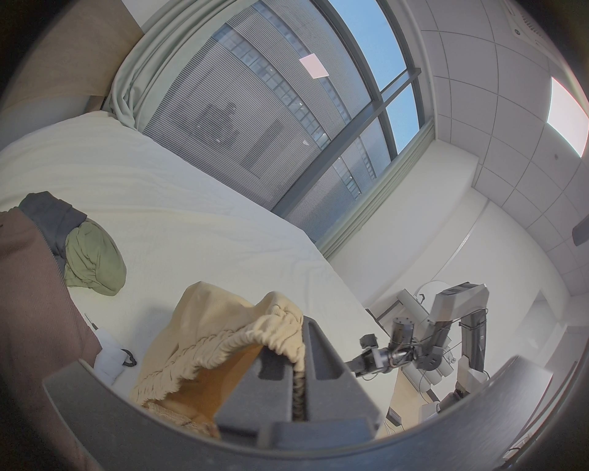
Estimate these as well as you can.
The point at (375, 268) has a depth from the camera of 6.4 ft.
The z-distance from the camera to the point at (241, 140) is 3.4 ft.
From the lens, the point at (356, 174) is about 5.6 ft away.
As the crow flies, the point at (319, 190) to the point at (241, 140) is 2.9 ft.
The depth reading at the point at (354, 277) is 6.7 ft.
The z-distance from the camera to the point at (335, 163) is 4.8 ft.
